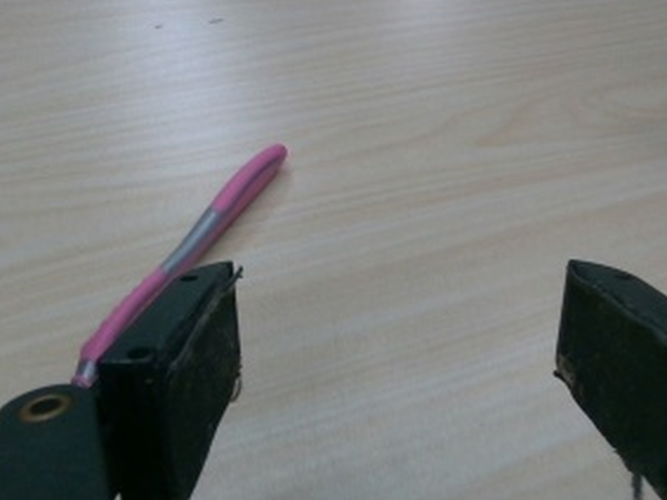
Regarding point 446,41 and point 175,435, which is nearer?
point 175,435

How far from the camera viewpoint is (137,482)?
2.78 inches

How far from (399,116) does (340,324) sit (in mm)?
125

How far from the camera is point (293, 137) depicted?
0.781ft

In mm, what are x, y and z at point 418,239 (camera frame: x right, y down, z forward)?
(33, -4, 198)

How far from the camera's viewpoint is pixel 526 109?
0.26 m

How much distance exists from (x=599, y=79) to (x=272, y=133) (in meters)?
0.19

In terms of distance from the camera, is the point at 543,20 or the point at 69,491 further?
the point at 543,20

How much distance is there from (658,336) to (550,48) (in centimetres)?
28.4

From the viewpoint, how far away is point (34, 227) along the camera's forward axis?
0.645ft

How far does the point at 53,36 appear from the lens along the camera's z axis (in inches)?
11.48

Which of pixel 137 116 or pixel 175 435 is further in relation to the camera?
pixel 137 116

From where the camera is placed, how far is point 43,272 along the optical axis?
0.600 feet

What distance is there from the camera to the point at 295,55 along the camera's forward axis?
287 millimetres

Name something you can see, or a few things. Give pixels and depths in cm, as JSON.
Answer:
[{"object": "pink stick", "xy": [225, 206], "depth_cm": 19.4}]

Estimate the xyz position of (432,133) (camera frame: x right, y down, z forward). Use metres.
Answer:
(0.048, -0.056, 0.244)

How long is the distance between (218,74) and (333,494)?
8.52 inches

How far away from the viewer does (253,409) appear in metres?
0.15
